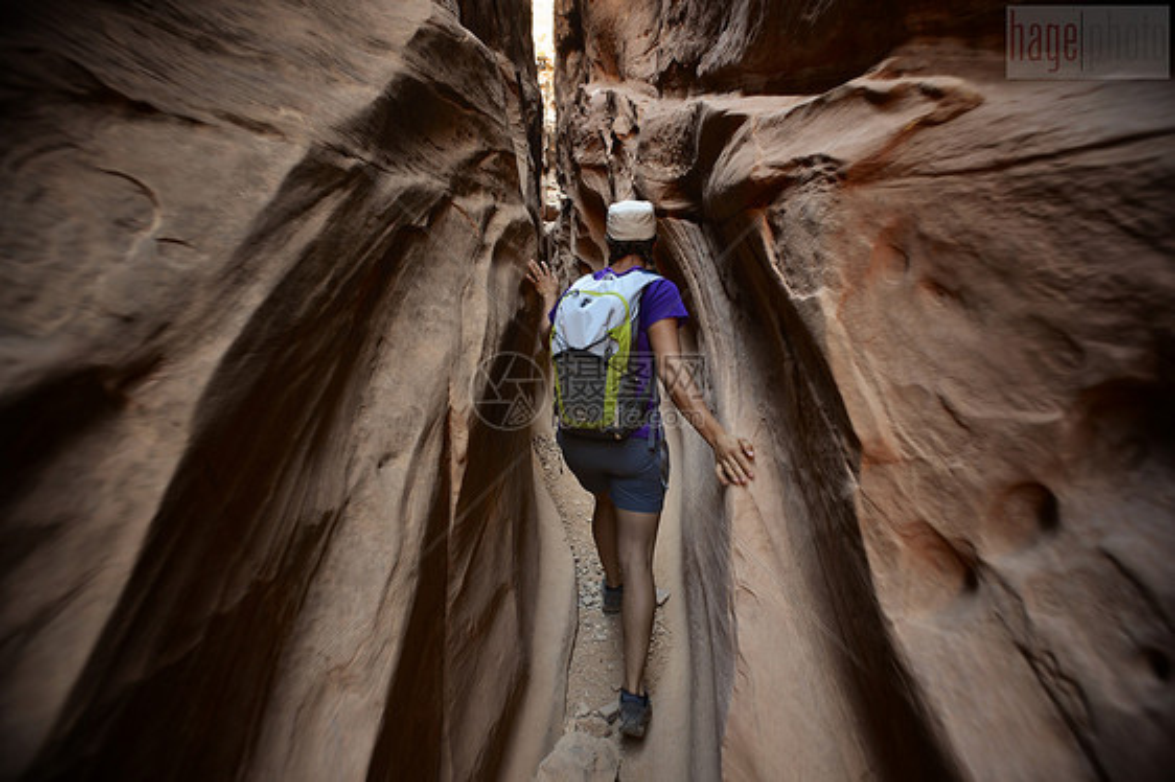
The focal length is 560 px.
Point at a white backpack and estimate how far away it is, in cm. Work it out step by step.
Location: (601, 356)
Endpoints: (596, 435), (609, 270)
Span in the image = √((609 − 596)² + (435 − 270)²) = 166 px
Actual span ≈ 50.1 cm
Depth = focal length × actual span / span in the image = 560 × 50.1 / 166 = 169.0 cm
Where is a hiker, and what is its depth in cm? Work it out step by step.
Location: (628, 419)
Endpoints: (611, 205), (644, 728)
Span in the image = √((644 − 611)² + (728 − 205)²) = 524 px
Actual span ≈ 163.6 cm
Depth = focal length × actual span / span in the image = 560 × 163.6 / 524 = 174.8 cm
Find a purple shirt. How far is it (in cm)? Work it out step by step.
Location: (649, 314)
Endpoints: (638, 266), (642, 435)
Span in the image = √((642 − 638)² + (435 − 266)²) = 169 px
Actual span ≈ 51.4 cm
Depth = focal length × actual span / span in the image = 560 × 51.4 / 169 = 170.3 cm
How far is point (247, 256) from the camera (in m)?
1.115
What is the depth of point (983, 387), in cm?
119.5
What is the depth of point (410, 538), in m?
1.346
